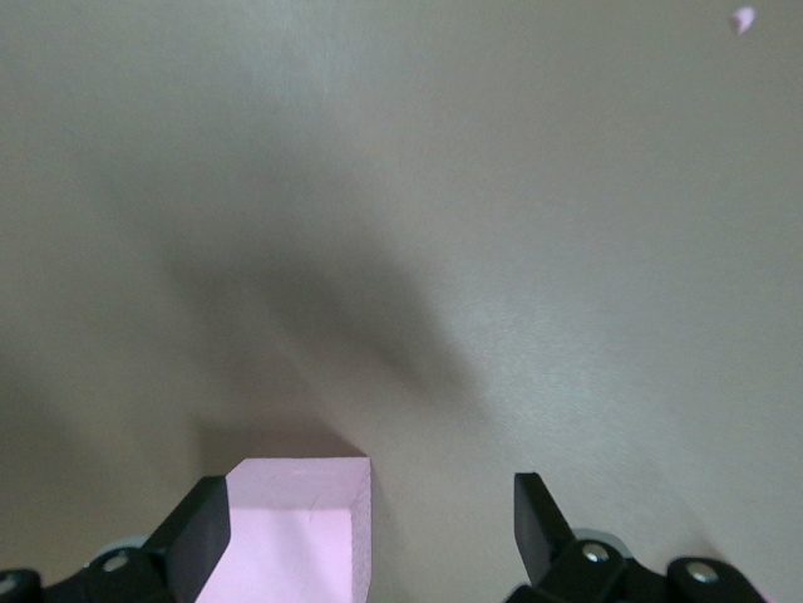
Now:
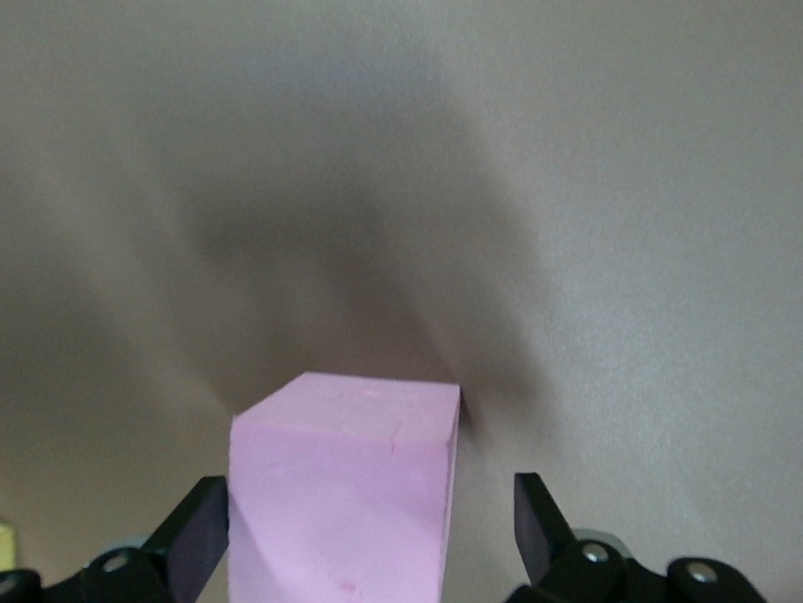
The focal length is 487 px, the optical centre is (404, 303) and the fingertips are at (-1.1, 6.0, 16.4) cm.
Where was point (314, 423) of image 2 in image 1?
[252, 505]
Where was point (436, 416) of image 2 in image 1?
[346, 486]
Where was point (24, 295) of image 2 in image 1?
out of view
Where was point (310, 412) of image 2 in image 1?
[249, 495]
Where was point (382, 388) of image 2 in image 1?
[307, 467]
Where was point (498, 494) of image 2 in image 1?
[408, 542]
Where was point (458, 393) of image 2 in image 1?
[368, 465]
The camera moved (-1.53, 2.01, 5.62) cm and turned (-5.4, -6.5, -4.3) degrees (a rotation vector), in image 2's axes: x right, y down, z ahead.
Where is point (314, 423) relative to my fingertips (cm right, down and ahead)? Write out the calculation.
Match in image 1: (252, 505)
Lens distortion: small, but the shift is too small to rely on once the turn is undone
Depth by eye ≈ 13.4 cm
Right of the camera = (x - centre x) * depth / focal length = (314 - 404) * 13.4 / 487 = -2.5 cm
Down from the camera = (y - centre y) * depth / focal length = (423 - 303) * 13.4 / 487 = 3.3 cm
From the fingertips = (right, down, depth) - fingertips = (-2.5, 3.3, 13.4) - (-1.1, 6.0, 16.4) = (-1.4, -2.7, -3.0) cm
Between the fingers? no
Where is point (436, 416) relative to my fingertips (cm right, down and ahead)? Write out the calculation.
Match in image 1: (346, 486)
Lens distortion: small
With the camera's turn undone = (346, 486) rotated by (5.4, 6.5, 4.3) degrees = (391, 431)
Parallax in x = 391 - 436 = -45 px
Pixels from centre = 391 - 404 = -13 px
Depth = (focal length * move right - pixels from centre * move ahead) / parallax = (487 * (-1.53) - (-13) * 5.62) / (-45) = (-745.11 - (-73.06)) / (-45) = -672.05 / (-45) = 14.9 cm
Right of the camera = (x - centre x) * depth / focal length = (436 - 404) * 14.9 / 487 = 1.0 cm
Down from the camera = (y - centre y) * depth / focal length = (416 - 303) * 14.9 / 487 = 3.5 cm
From the fingertips = (right, down, depth) - fingertips = (1.0, 3.5, 14.9) - (-1.1, 6.0, 16.4) = (2.1, -2.5, -1.5) cm
Between the fingers? no
